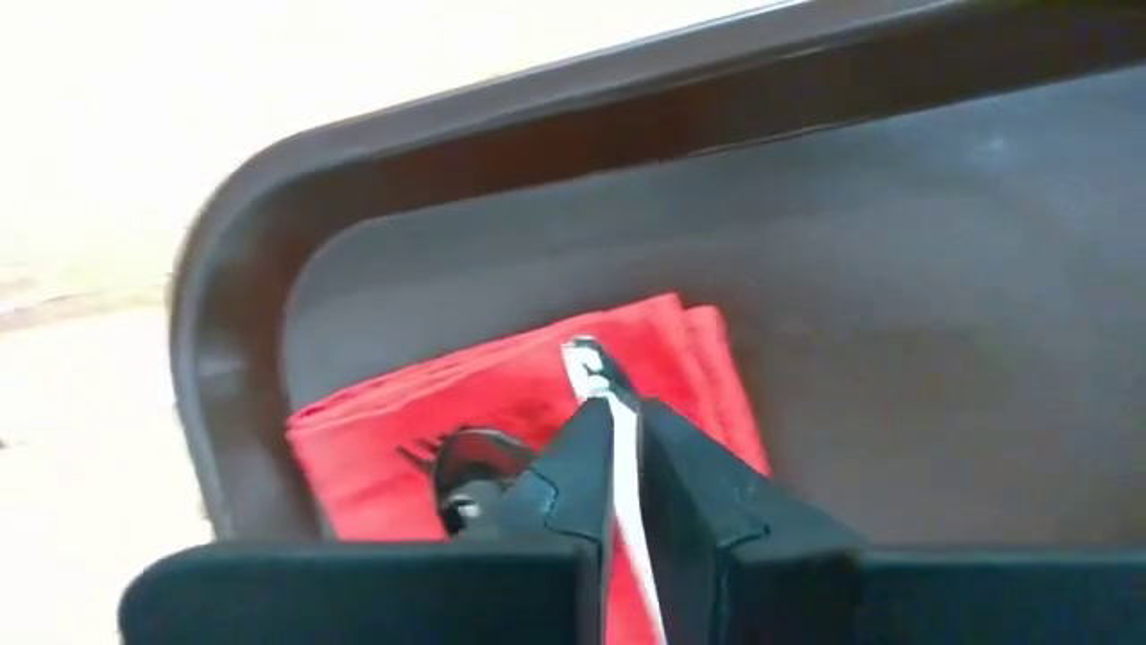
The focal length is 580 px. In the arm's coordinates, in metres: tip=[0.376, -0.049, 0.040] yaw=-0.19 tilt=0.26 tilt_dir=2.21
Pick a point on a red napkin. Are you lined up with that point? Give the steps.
Red napkin: pixel (495, 386)
Spot straight below the gripper: (631, 429)
Gap right in the picture: about -0.036 m
Gap up in the picture: about 0.000 m
Picture right, in the arm's axes = (cos(yaw), sin(yaw)) = (cos(-0.19), sin(-0.19)) = (0.982, -0.189)
Picture up, in the arm's axes = (-sin(yaw), cos(yaw)) = (0.189, 0.982)
Move = gap right * picture right + gap up * picture up = -0.036 * (0.982, -0.189) + 0.000 * (0.189, 0.982) = (-0.035, 0.007) m
Target = tip + move = (0.376, -0.049) + (-0.035, 0.007) = (0.341, -0.042) m
Length of the move = sqrt((-0.035)^2 + 0.007^2) = 0.036 m
Lined up (within 0.02 m)? 0.036 >= 0.02, so no
